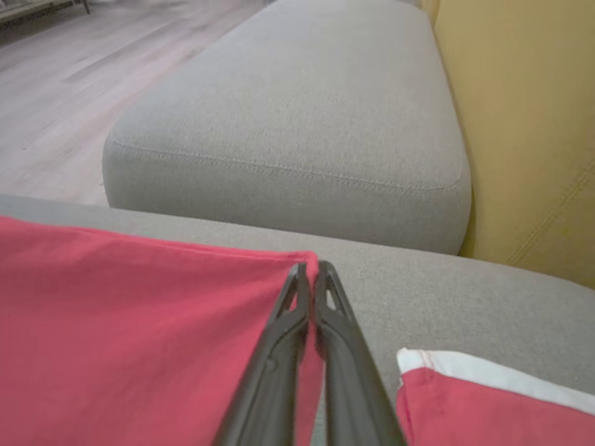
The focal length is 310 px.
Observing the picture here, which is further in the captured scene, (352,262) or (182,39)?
(182,39)

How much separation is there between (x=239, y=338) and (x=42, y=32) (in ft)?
9.192

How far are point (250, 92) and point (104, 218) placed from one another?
11.76 inches

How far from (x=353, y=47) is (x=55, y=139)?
1.053m

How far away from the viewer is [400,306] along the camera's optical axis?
0.216m

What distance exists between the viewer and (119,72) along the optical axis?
152.5cm

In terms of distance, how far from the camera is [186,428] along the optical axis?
0.409 ft

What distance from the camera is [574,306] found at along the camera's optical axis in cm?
23.4

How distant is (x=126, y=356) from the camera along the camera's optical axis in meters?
0.143

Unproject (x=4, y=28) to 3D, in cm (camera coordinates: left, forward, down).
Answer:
(199.7, 211.9, -132.6)

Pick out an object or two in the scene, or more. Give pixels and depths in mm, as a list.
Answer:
- long grey cushion [295,111]: 456 mm

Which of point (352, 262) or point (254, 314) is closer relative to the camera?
point (254, 314)

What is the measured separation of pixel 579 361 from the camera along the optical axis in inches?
7.53

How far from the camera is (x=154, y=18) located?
227.5 centimetres

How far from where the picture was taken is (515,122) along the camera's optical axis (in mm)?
371

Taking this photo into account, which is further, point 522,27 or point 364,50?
point 364,50

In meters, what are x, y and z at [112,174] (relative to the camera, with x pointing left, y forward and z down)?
(0.270, 0.459, -0.070)

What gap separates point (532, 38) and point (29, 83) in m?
1.908
